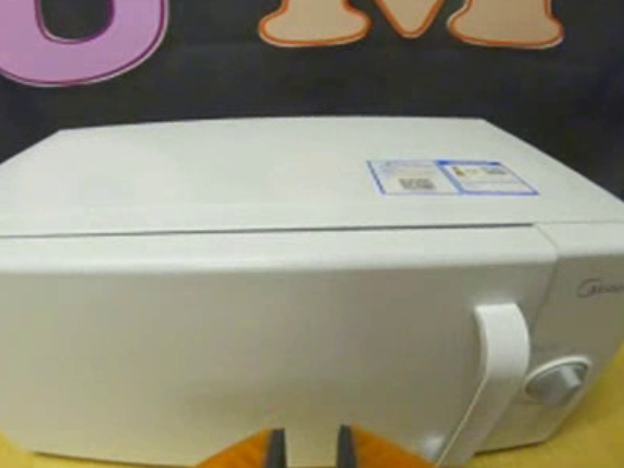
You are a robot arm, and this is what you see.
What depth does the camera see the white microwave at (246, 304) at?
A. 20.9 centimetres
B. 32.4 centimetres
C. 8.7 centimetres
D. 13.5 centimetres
A
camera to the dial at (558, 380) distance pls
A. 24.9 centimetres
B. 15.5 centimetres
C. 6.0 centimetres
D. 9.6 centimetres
A
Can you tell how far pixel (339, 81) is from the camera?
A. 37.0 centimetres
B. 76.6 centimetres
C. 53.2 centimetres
C
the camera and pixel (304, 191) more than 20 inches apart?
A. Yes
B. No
B
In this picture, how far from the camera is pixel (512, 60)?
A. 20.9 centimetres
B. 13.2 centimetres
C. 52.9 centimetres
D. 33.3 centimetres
C
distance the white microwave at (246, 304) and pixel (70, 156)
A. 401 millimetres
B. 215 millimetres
B
